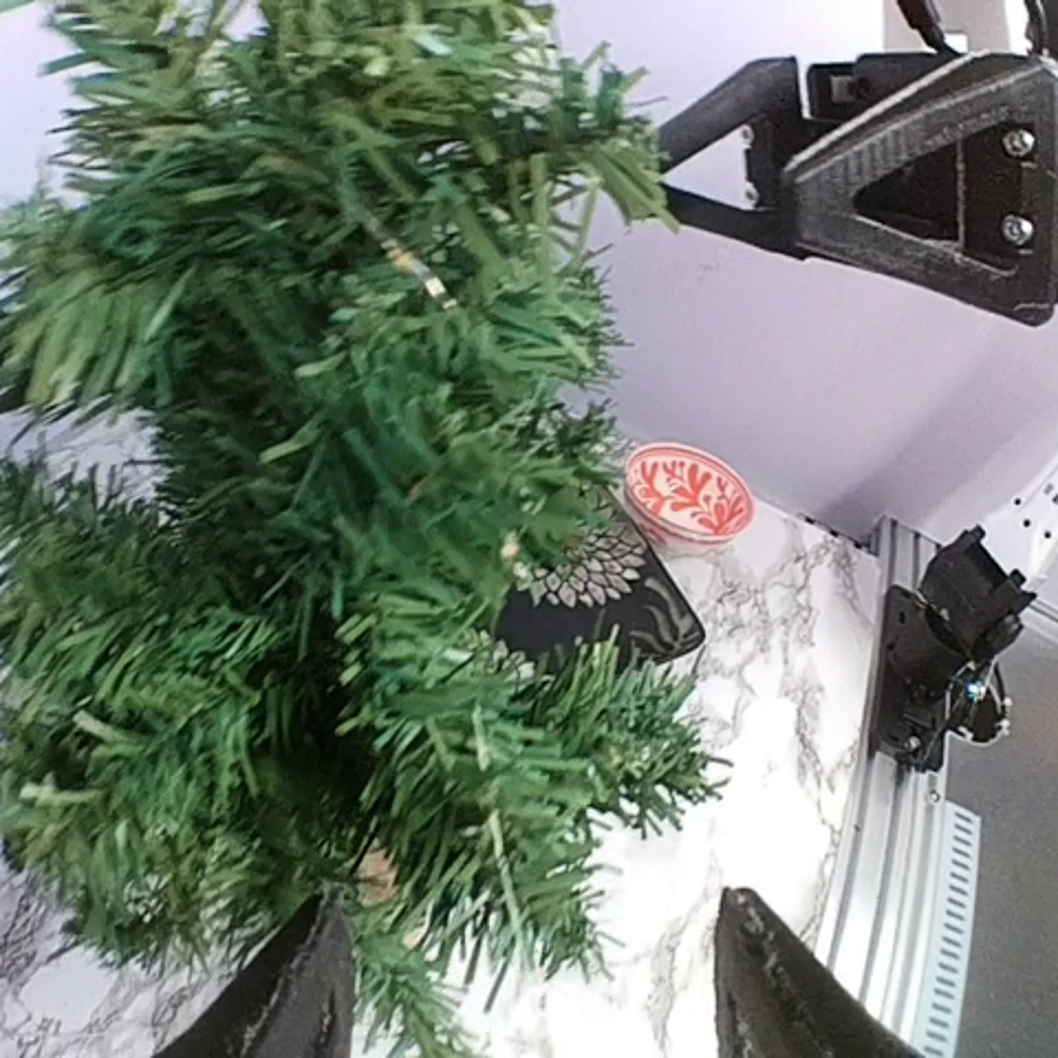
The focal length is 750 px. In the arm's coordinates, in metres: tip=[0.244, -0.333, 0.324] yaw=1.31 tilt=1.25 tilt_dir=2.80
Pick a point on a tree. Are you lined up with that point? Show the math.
Tree: at (303, 254)
Going straight down, the gripper lands: below the picture
Offset right in the picture ≈ -0.048 m
Offset up in the picture ≈ 0.081 m
Picture right, in the arm's axes = (cos(yaw), sin(yaw)) = (cos(1.31), sin(1.31)) = (0.258, 0.966)
Picture up, in the arm's axes = (-sin(yaw), cos(yaw)) = (-0.966, 0.258)
Move = offset right × picture right + offset up × picture up = -0.048 × (0.258, 0.966) + 0.081 × (-0.966, 0.258) = (-0.091, -0.025) m
Target = tip + move = (0.244, -0.333) + (-0.091, -0.025) = (0.153, -0.358) m
Distance to move = √((-0.091)² + (-0.025)²) = 0.094 m
Lined up (within 0.02 m)? 0.094 ≥ 0.02, so no
